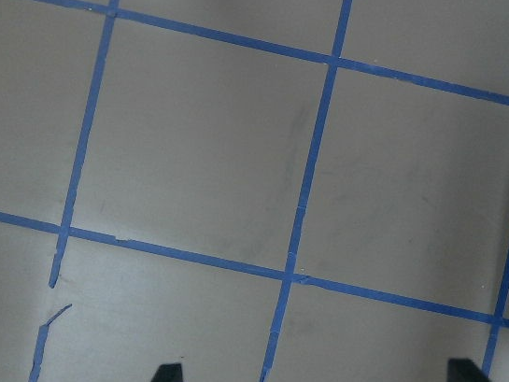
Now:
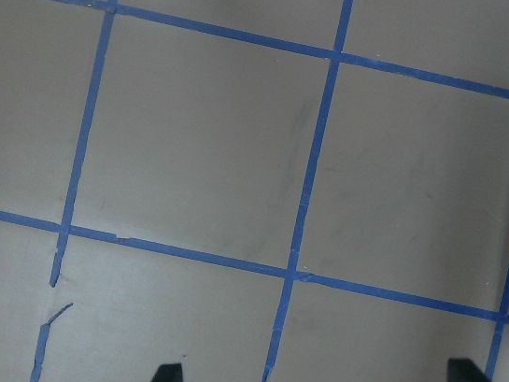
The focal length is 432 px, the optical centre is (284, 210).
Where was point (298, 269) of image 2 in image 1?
[295, 271]
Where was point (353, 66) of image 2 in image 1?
[351, 71]
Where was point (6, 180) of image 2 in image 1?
[6, 182]
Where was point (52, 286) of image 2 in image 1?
[52, 287]
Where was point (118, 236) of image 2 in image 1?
[117, 238]
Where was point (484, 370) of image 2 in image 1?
[481, 371]
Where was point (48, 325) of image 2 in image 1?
[46, 326]
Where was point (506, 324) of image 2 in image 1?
[501, 327]
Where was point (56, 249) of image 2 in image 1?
[55, 251]
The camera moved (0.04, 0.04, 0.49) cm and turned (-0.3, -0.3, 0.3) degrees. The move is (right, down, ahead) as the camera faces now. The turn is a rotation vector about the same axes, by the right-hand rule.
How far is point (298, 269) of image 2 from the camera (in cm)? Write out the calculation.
In image 1: (295, 271)
Lens distortion: small
Corrected for the turn = (295, 271) rotated by (0.3, 0.3, -0.3) degrees = (298, 269)
Parallax in x = 298 - 298 = 0 px, too small to triangulate
Depth ≈ 46.7 cm
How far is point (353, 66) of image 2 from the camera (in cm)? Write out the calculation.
In image 1: (351, 71)
Lens distortion: small
Corrected for the turn = (351, 71) rotated by (0.3, 0.3, -0.3) degrees = (353, 68)
Parallax in y = 68 - 66 = 2 px, too small to triangulate
Depth ≈ 46.0 cm
